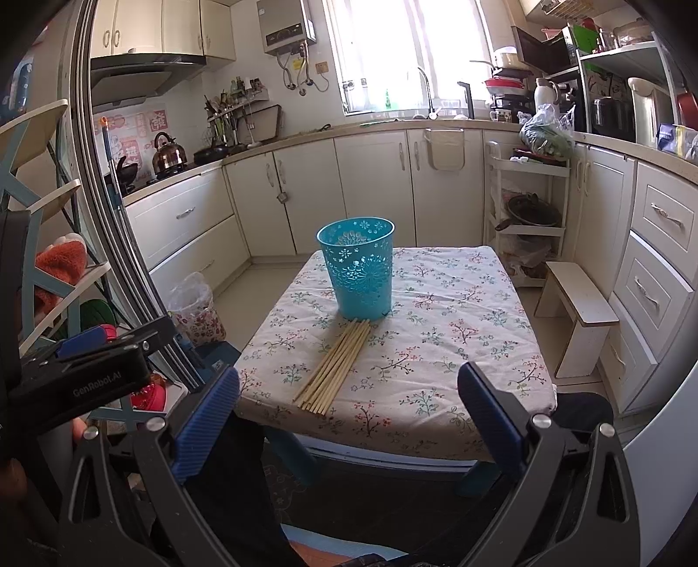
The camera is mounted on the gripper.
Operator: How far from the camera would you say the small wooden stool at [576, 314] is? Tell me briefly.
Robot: That's 23.6 inches.
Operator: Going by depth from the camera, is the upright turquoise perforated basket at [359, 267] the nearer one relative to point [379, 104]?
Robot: yes
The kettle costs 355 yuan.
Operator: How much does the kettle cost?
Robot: 355 yuan
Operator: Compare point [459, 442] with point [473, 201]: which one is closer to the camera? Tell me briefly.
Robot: Point [459, 442] is the nearer one.
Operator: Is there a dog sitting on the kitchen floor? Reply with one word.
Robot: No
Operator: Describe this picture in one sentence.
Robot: A gripper's two jaws face a table with a floral tablecloth, a turquoise perforated basket and a bundle of thin sticks, in a kitchen with white cabinets.
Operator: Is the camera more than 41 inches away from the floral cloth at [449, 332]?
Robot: no
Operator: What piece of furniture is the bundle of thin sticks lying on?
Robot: A cloth-covered table
